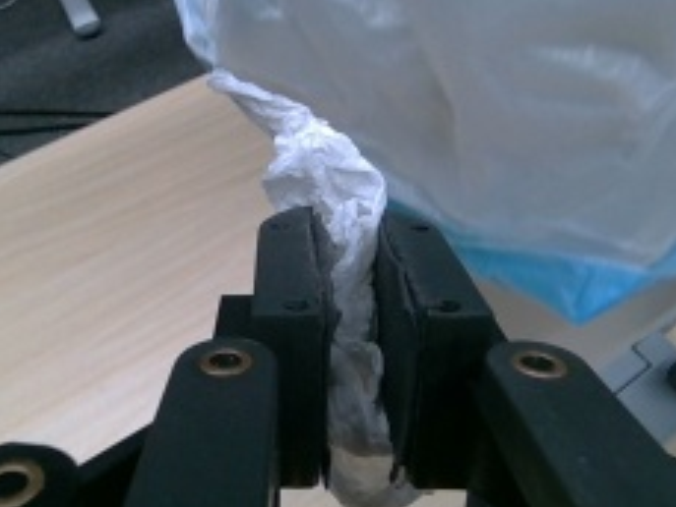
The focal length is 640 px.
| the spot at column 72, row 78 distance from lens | 147.4 cm |
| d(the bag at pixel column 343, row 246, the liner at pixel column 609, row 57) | 6.7 cm |
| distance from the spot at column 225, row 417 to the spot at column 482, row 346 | 3.3 cm |
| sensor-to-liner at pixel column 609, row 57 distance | 12.6 cm |
